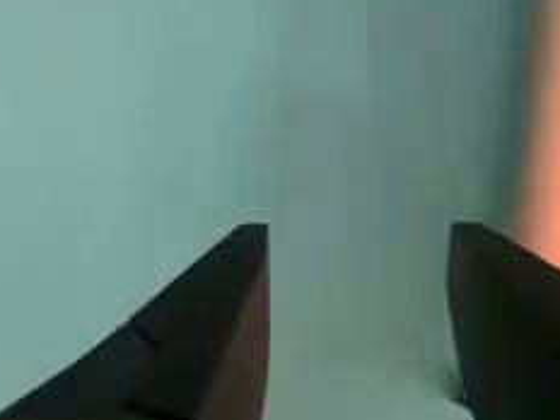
point [464, 206] to the mat seen at [141, 66] straight line (inches)	5.9
point [360, 90] camera depth (inches)	13.0
the mat seen at [141, 66] distance from lens (inches)	12.0
point [201, 360] camera depth (inches)	2.7
camera depth of point [218, 51] (inches)	12.3
depth diff point [464, 206] - point [549, 310] (inches)	10.4
point [360, 90] ↔ point [505, 392] distance (inches)	9.9
d(point [218, 51], point [114, 283]) (inches)	3.9
